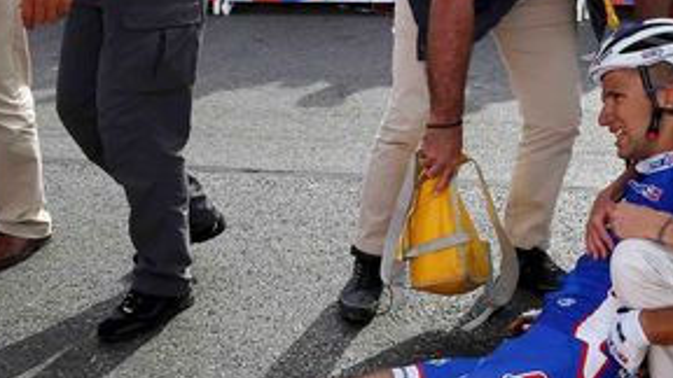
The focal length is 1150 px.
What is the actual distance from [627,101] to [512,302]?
3.40ft

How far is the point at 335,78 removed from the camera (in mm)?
6557

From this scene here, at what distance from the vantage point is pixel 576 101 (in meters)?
3.62

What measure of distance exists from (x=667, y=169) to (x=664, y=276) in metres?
0.31

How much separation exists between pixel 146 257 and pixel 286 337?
522mm

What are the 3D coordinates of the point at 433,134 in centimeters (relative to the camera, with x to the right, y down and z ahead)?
(26, -15, 327)

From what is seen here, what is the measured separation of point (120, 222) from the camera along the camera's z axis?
457cm

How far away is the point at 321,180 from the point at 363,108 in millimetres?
1125

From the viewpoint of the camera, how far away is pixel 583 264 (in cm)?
307

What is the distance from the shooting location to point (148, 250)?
12.0 feet

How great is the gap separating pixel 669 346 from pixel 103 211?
2584 mm

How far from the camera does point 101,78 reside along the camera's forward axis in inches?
138

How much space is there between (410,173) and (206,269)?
0.91 m

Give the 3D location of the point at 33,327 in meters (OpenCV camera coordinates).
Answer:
(-1.00, 0.46, 3.72)

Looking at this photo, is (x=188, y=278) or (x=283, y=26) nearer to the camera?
(x=188, y=278)

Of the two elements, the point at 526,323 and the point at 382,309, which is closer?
the point at 526,323

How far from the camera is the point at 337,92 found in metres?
6.28

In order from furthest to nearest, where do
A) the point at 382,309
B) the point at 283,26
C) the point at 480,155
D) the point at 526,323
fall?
1. the point at 283,26
2. the point at 480,155
3. the point at 382,309
4. the point at 526,323

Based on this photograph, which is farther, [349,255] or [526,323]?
[349,255]

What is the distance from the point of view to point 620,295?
110 inches

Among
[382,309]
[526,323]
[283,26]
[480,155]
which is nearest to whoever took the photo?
[526,323]

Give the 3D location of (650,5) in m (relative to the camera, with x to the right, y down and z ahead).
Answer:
(0.90, -0.53, 3.48)

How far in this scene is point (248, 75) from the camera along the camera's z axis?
6.73m
